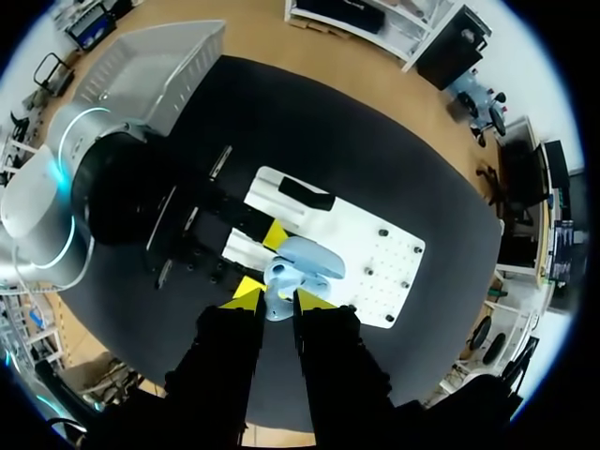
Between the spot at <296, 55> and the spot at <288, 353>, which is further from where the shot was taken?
spot at <296, 55>
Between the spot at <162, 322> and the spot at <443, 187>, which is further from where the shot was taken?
spot at <443, 187>
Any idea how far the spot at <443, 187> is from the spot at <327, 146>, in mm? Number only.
252
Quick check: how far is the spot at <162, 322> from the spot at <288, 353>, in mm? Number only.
207
